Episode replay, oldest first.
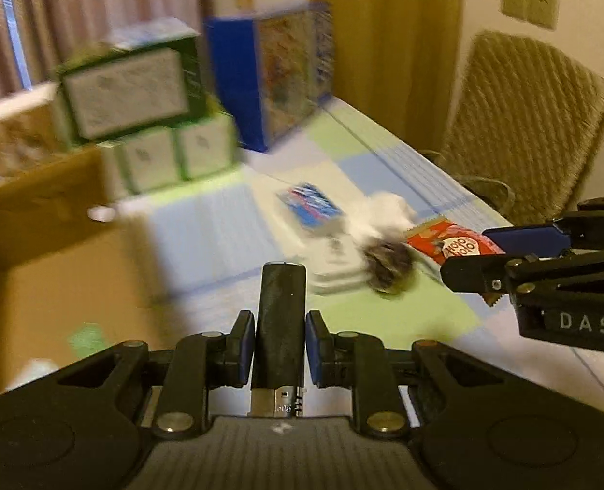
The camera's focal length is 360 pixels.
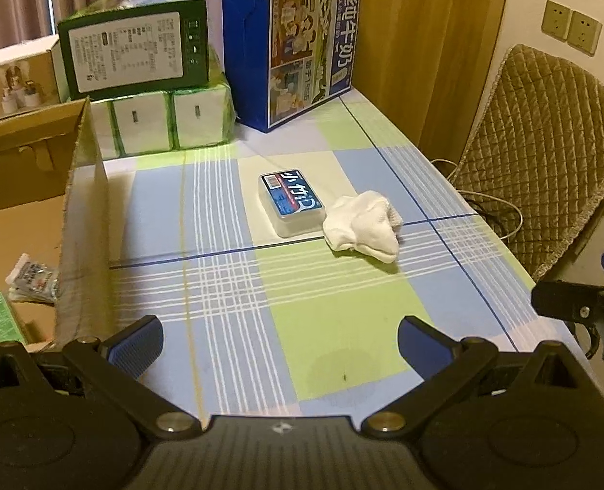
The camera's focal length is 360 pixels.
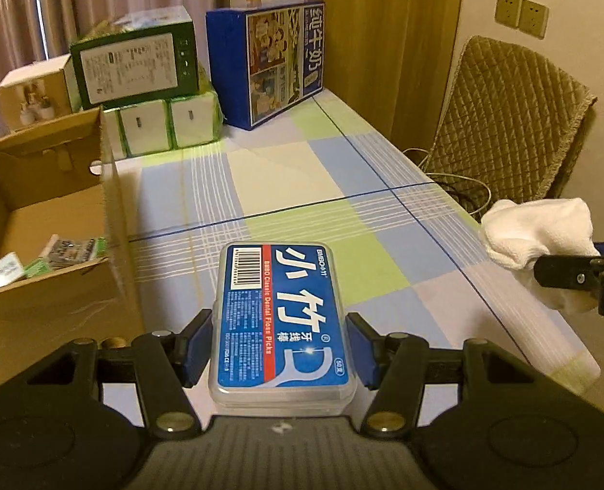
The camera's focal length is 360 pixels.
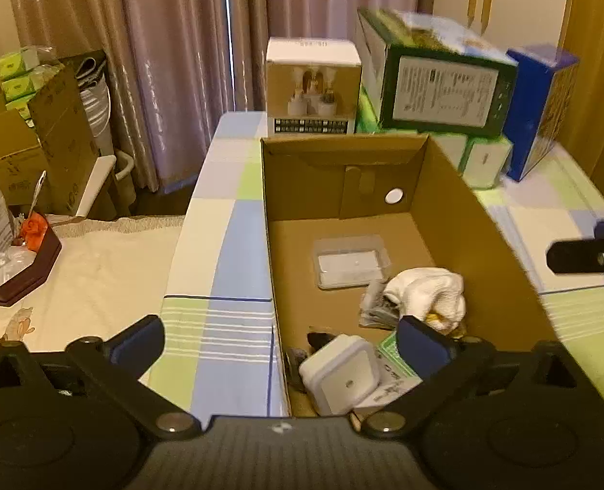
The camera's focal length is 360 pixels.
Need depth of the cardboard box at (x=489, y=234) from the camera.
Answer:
31.4 cm.
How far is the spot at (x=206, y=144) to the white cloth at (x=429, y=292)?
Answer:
152.3 cm.
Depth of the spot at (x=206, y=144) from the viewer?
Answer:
162.7 cm.
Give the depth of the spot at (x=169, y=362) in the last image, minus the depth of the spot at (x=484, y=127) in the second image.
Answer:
-50.2 cm.
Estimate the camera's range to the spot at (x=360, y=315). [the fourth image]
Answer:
38.7 cm.
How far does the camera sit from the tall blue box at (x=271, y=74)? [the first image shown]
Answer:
51.4 cm.
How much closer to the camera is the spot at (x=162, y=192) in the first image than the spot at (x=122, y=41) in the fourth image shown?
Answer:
64.5 cm.
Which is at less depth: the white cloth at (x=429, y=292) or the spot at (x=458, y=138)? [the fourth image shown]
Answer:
The white cloth at (x=429, y=292).
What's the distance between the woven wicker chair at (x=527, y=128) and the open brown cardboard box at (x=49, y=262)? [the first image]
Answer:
100.2 cm.
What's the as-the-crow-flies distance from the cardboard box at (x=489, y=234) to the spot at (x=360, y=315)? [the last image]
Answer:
16.3 cm.
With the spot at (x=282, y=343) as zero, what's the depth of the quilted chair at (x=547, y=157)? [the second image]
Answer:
37.4 cm.
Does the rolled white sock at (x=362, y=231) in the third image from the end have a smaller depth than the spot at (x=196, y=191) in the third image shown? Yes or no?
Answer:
Yes.
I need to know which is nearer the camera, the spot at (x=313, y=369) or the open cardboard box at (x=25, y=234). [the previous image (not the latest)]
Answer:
The spot at (x=313, y=369).
